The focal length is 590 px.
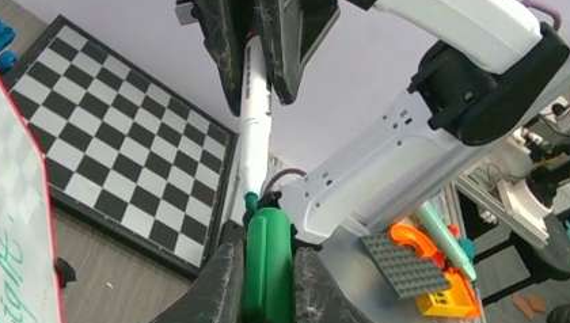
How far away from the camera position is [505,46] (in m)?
0.489

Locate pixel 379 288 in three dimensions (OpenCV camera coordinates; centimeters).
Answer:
(15.3, 20.7, 95.2)

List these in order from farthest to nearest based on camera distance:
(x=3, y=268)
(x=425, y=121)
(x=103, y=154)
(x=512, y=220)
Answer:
(x=512, y=220), (x=103, y=154), (x=425, y=121), (x=3, y=268)

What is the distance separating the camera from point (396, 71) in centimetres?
89.3

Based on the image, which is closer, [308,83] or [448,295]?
[308,83]

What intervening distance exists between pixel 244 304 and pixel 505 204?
1522mm

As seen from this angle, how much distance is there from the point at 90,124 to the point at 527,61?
504mm

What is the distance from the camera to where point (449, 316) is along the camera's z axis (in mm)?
1016

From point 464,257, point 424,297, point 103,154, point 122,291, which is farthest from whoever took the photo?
point 464,257

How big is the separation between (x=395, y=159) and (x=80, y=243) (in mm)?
347

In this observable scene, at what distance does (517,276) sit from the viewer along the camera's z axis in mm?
2515

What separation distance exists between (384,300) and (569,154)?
818 millimetres

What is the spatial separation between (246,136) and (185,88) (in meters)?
0.761

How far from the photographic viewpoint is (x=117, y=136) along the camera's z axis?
75.1 centimetres

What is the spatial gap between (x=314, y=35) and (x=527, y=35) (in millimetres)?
309

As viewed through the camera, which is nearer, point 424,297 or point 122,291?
point 122,291

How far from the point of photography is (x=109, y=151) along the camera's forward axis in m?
0.721

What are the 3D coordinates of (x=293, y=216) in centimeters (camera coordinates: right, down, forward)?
(1.0, 6.0, 64.1)

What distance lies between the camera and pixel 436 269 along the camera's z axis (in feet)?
3.348

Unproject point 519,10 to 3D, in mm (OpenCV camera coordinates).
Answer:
(186, -120, 474)

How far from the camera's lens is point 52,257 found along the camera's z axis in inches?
22.00

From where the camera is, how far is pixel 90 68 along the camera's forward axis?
0.804 metres

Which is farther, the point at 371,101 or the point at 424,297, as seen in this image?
the point at 424,297
